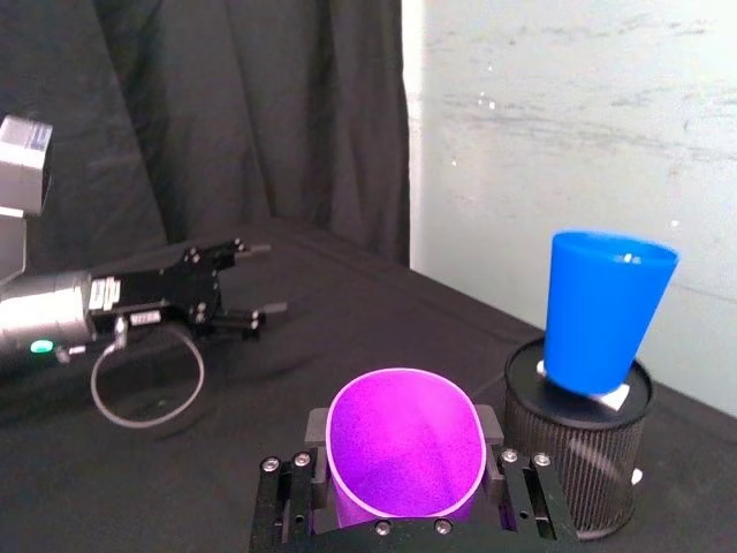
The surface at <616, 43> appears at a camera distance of 60.0 centimetres.
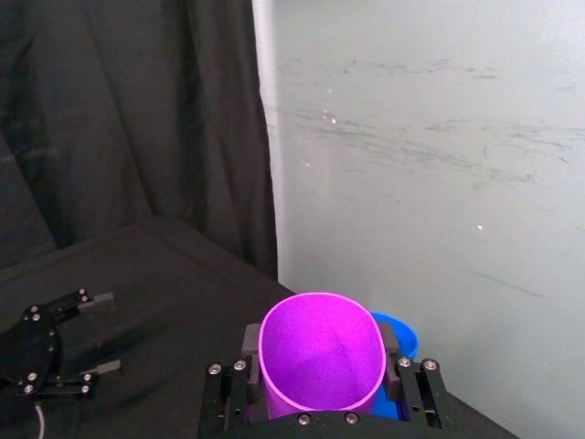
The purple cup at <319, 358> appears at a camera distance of 17.0 centimetres.
